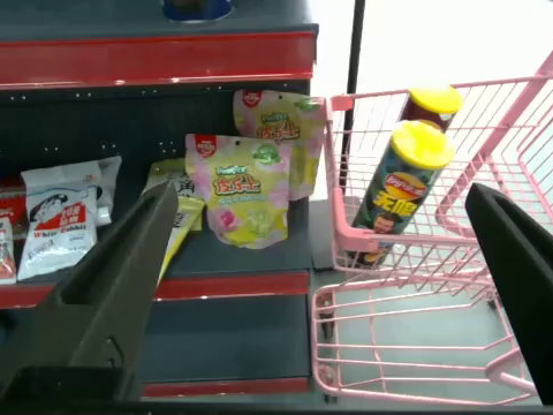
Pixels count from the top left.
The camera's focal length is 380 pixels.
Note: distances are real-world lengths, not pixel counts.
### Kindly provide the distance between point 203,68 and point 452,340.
1083 mm

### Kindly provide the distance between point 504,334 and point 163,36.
1209 mm

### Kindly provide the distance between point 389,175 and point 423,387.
826 mm

